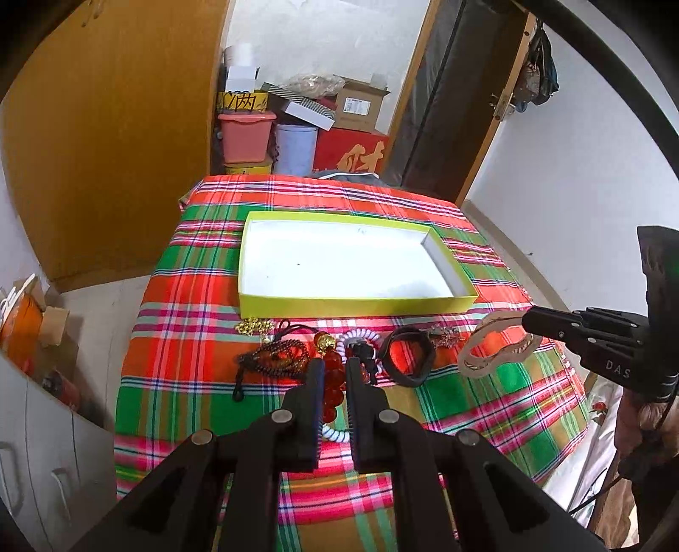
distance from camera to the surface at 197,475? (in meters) 0.045m
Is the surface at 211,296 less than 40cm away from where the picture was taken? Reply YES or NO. YES
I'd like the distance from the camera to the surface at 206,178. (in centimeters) 42.8cm
